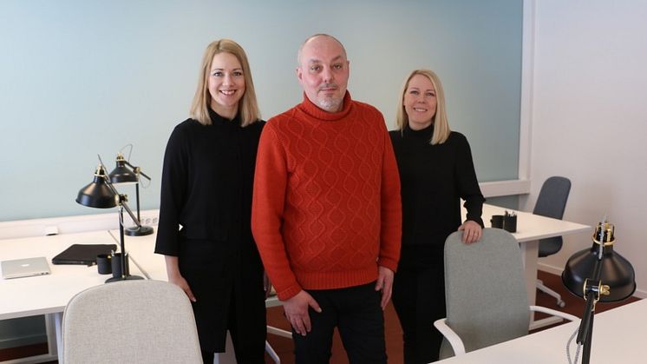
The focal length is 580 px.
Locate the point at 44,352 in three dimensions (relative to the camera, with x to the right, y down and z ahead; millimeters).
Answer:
(-1647, 1004, 3406)

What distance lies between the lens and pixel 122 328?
4.91 ft

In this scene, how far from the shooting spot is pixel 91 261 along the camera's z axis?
2652mm

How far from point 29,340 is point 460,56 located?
3730 mm

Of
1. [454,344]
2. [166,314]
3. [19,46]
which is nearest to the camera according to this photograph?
[166,314]

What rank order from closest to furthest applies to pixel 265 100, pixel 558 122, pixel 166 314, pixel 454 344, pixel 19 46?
pixel 166 314 → pixel 454 344 → pixel 19 46 → pixel 265 100 → pixel 558 122

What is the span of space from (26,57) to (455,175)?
99.1 inches

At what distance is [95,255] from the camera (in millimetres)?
2729

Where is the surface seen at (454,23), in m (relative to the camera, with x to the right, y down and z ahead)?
(1.06, -1.28, 4.65)

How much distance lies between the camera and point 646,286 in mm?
4223

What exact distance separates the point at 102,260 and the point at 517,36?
3920 millimetres

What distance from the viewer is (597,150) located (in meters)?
4.46

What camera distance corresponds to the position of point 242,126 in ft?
6.89

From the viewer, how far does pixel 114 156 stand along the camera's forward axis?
3584 millimetres

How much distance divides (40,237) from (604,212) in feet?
13.0

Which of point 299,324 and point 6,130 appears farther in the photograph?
point 6,130

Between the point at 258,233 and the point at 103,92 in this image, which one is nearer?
the point at 258,233

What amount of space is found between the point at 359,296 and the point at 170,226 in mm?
690

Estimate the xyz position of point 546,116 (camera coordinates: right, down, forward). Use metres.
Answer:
(1.88, -0.55, 4.86)

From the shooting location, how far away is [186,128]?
2.01 m

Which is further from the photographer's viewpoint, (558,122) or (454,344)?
(558,122)

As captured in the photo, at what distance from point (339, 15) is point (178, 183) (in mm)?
2592

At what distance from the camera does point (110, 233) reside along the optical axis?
133 inches
